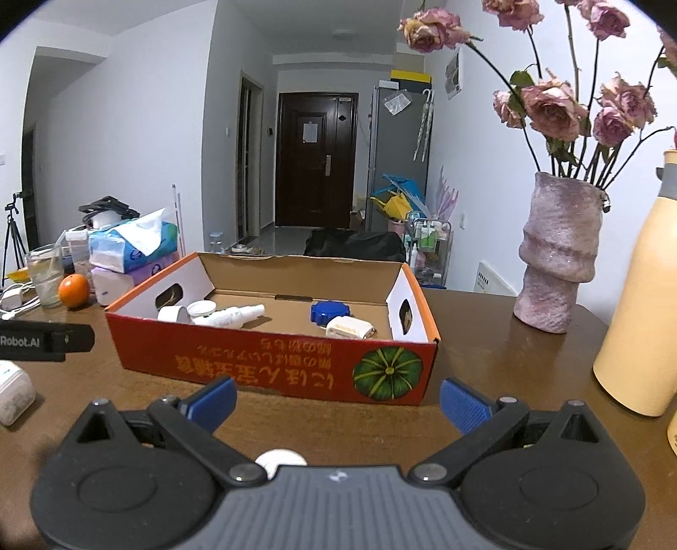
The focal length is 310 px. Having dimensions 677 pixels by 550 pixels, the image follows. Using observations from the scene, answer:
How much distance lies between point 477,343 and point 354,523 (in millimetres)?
387

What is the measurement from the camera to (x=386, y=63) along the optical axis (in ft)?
11.166

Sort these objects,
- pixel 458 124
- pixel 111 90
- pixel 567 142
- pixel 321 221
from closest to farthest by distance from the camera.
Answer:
pixel 567 142 → pixel 458 124 → pixel 111 90 → pixel 321 221

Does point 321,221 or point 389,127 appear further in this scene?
point 321,221

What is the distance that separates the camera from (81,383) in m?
0.252

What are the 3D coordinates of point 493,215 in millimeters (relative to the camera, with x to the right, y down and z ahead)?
(687, -401, 1247)

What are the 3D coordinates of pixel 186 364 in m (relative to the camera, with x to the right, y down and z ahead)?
(-0.146, 0.056, 0.272)

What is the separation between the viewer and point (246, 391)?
0.282 meters

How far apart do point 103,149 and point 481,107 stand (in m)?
3.292

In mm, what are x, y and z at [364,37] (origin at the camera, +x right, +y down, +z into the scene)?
(300, -3257, 2771)

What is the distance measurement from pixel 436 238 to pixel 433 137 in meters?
1.288

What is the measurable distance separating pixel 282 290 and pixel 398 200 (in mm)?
2224

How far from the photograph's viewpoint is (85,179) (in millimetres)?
2335

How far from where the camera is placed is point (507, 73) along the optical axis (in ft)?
2.997

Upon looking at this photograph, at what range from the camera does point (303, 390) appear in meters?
0.274

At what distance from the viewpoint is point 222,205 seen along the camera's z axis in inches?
114.45

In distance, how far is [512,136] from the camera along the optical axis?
1.001m

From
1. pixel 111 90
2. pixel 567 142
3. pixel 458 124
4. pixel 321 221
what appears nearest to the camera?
pixel 567 142

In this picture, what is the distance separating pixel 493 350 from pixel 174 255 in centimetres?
53.9

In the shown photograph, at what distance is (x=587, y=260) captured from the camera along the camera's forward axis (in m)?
0.352

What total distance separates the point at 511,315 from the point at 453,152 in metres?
1.803

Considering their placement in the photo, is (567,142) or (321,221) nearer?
(567,142)

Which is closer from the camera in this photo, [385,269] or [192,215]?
[385,269]
